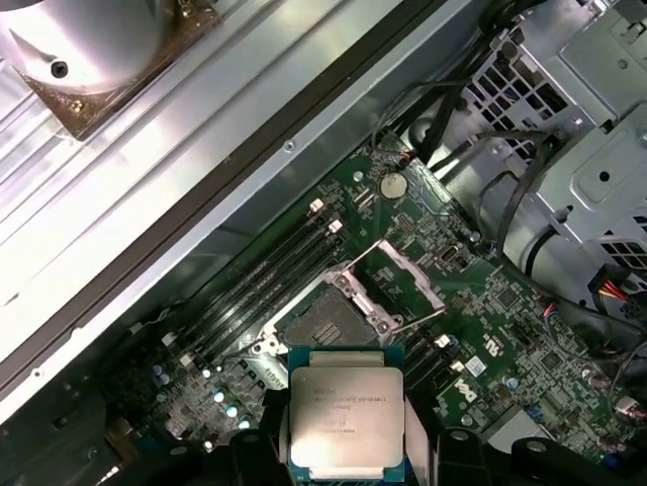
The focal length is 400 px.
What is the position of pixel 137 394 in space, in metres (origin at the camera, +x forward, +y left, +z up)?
(0.308, 0.144, -0.114)

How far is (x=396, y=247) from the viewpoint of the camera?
309 mm

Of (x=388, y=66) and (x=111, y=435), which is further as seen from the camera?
(x=111, y=435)

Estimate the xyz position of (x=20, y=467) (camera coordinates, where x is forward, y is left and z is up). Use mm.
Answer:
(190, 145, -105)

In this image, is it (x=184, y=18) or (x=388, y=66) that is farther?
(x=184, y=18)

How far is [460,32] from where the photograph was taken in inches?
10.14

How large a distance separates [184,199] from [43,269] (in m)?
0.258

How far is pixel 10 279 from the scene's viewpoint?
33.9 cm

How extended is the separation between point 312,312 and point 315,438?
6.31 inches

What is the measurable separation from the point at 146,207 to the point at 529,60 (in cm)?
30.0

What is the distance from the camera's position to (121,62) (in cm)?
31.0

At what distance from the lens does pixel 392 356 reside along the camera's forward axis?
153 millimetres

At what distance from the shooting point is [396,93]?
262 mm

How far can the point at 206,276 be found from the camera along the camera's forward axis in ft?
1.003

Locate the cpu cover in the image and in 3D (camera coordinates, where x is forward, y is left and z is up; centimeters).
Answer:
(399, 276), at (30.8, -5.9, -2.2)

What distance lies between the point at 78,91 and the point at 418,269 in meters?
0.302

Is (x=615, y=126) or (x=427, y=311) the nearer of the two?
(x=615, y=126)

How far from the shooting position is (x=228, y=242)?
10.26 inches
